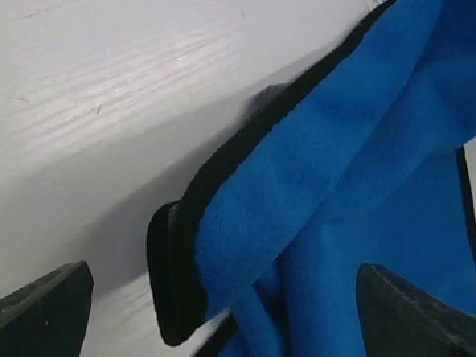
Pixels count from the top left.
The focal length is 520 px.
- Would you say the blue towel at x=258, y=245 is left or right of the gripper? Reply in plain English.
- The side of the gripper that the blue towel is on is the right.
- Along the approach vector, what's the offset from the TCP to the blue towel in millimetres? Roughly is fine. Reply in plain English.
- The gripper's remaining advance to be level with the blue towel is 36 millimeters.
